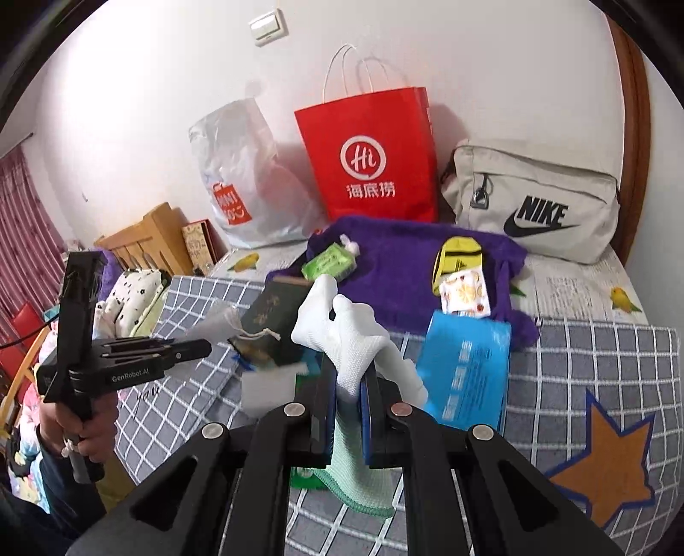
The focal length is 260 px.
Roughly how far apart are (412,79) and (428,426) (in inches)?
22.57

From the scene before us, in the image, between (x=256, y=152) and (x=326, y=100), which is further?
(x=326, y=100)

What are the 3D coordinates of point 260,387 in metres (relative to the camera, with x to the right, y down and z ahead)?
(-0.097, 0.108, 0.271)

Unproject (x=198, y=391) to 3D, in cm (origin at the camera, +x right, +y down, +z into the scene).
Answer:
(-21.4, 14.5, 31.5)

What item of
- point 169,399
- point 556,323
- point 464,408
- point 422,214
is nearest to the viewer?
point 464,408

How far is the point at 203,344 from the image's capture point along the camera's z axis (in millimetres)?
217

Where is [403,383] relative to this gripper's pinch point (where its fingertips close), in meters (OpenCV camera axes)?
(0.028, 0.012, 0.001)

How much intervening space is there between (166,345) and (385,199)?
42.6cm

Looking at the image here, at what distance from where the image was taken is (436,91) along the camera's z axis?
39.1 centimetres

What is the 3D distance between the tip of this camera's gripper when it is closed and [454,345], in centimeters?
14.2

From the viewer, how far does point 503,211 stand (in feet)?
1.190

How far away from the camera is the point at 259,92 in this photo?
487 mm

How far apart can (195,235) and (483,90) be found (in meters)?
1.012

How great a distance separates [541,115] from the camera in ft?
1.086

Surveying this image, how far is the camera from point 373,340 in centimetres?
10.5

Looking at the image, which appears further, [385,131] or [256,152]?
[256,152]

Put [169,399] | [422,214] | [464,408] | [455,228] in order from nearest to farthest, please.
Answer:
[464,408] < [169,399] < [455,228] < [422,214]

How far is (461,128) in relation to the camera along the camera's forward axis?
42.7 centimetres

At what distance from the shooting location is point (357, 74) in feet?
1.351

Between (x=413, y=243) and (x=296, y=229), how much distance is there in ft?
0.804

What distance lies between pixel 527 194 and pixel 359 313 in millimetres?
385

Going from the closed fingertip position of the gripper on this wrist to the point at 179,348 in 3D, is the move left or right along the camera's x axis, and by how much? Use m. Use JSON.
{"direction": "left", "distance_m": 0.150}

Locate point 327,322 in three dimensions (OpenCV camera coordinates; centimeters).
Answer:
(-1.0, 1.6, 13.2)

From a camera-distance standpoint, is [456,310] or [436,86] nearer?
[456,310]

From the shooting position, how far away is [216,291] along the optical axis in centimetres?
47.4

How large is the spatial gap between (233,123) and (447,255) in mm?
445

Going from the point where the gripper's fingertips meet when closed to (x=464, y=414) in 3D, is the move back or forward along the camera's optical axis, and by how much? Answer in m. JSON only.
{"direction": "forward", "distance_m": 0.049}
